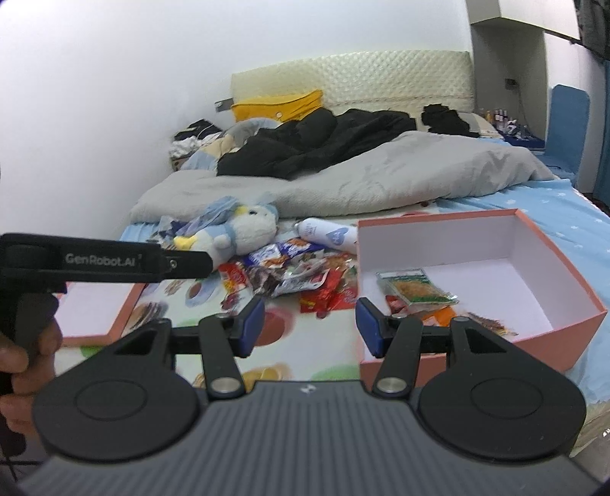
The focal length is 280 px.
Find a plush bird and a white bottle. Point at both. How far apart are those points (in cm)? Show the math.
Plush bird: at (236, 233), depth ≈ 62.1 cm
White bottle: at (328, 233), depth ≈ 61.7 cm
Gap in the image plane ≈ 20.4 cm
Depth gap = 62.1 - 61.7 = 0.4 cm
Distance = sqrt(gap in the image plane^2 + depth gap^2) = sqrt(20.4^2 + 0.4^2) = 20.4 cm
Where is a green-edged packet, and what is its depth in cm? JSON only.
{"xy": [416, 288], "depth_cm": 43.3}
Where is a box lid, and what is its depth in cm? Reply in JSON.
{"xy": [99, 317], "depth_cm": 52.0}
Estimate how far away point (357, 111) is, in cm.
116.4
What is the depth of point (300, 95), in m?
1.80
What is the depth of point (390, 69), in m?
1.68
